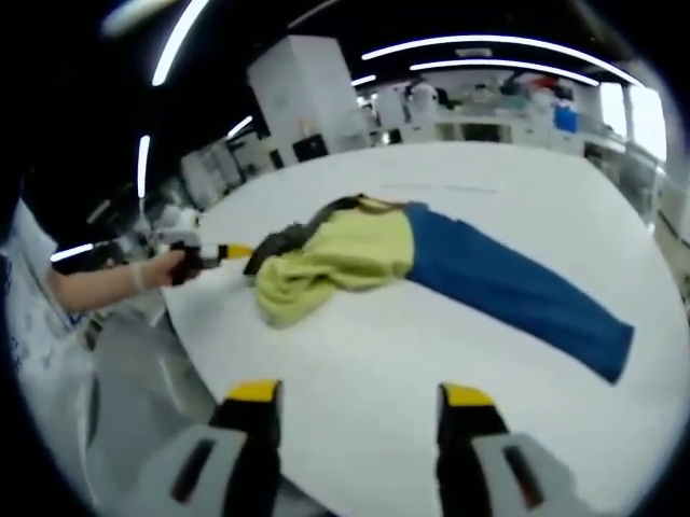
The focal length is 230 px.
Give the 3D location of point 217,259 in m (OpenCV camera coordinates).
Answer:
(-0.238, -0.032, 0.341)

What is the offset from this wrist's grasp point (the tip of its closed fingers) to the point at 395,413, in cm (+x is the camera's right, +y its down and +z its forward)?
(2.3, 6.1, 3.9)

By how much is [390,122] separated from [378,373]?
2.635 m

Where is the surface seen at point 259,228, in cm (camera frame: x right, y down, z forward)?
(-27.6, -14.1, 60.4)

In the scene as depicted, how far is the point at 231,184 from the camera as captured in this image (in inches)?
191.41

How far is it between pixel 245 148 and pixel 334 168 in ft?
17.452

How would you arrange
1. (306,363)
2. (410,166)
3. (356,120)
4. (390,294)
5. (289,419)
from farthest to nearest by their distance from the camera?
(356,120)
(410,166)
(390,294)
(306,363)
(289,419)

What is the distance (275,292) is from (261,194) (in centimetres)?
91.2

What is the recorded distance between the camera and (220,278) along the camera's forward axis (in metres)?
0.450

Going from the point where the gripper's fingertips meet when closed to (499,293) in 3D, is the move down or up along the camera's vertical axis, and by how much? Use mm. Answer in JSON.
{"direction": "up", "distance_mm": 37}

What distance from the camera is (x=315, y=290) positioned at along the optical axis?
12.04 inches

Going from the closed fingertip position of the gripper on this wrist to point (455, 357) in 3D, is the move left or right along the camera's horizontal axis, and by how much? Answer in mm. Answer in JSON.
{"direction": "right", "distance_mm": 83}

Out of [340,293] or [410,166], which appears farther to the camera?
[410,166]

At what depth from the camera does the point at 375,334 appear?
0.775 ft

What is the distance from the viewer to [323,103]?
2.227m

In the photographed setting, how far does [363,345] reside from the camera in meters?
0.230

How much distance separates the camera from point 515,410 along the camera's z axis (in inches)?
5.02

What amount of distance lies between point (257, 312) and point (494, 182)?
1.859ft

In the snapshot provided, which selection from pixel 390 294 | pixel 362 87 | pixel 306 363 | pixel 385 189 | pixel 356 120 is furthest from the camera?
pixel 362 87

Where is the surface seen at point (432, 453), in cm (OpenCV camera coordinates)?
(6.1, 13.7, 12.8)

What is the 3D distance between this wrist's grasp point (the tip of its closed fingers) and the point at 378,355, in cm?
9.1

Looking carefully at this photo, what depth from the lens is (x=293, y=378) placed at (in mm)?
219

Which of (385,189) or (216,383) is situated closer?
(216,383)

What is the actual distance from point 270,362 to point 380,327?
0.449 ft

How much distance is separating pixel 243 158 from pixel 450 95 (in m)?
5.278

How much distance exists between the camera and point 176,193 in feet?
12.599
